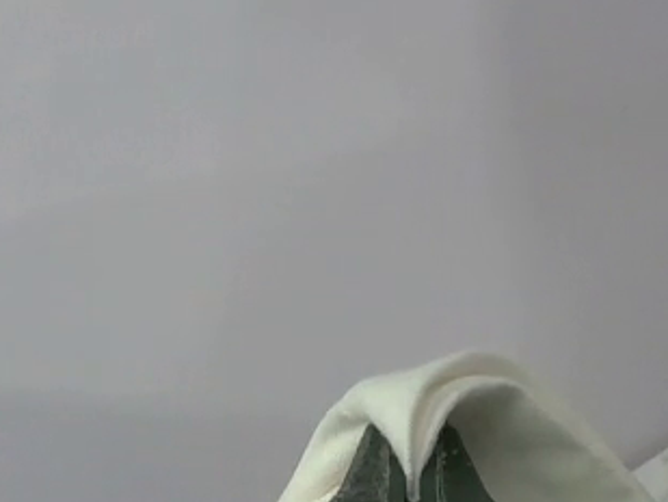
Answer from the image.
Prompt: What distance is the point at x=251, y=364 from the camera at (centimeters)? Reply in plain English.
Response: Measured from the camera, the point at x=251, y=364 is 82.7 cm away.

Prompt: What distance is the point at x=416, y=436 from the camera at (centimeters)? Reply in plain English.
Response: Measured from the camera, the point at x=416, y=436 is 12.9 cm away.

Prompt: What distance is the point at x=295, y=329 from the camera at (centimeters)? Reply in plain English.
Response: Measured from the camera, the point at x=295, y=329 is 80.3 cm away.

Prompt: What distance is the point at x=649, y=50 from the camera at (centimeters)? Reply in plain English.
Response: Measured from the camera, the point at x=649, y=50 is 65.2 cm away.

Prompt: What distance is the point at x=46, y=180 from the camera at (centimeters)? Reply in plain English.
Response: Measured from the camera, the point at x=46, y=180 is 74.8 cm away.

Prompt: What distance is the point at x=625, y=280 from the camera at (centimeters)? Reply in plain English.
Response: Measured from the camera, the point at x=625, y=280 is 75.0 cm away.

